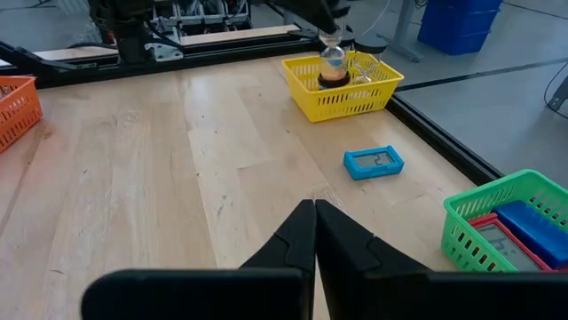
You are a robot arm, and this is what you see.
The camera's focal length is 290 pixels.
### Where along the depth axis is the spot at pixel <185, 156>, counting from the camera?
Roughly 14.3 in.

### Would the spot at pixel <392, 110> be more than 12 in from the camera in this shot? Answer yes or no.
Yes.

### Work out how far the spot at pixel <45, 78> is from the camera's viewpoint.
Roughly 19.0 in.

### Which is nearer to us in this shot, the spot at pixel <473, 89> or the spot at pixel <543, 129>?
The spot at pixel <543, 129>.

